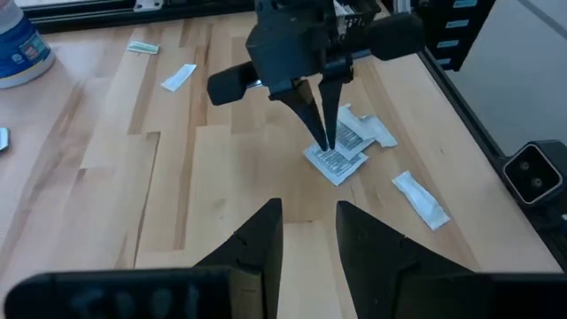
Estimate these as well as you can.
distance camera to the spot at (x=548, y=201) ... 0.24m.
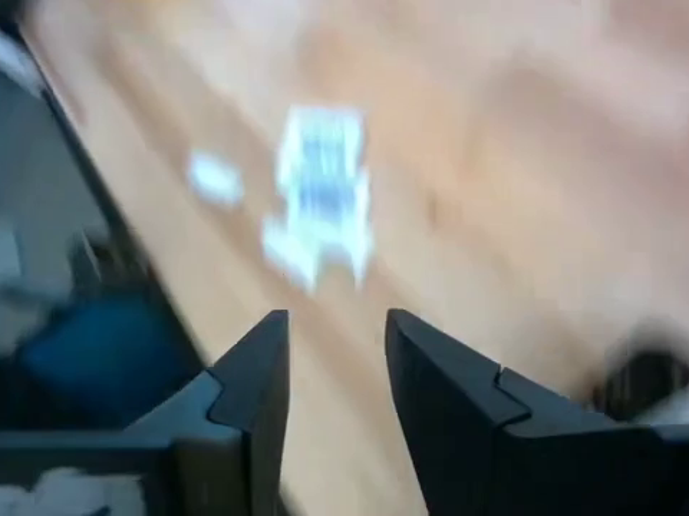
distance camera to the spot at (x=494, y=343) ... 0.24m.
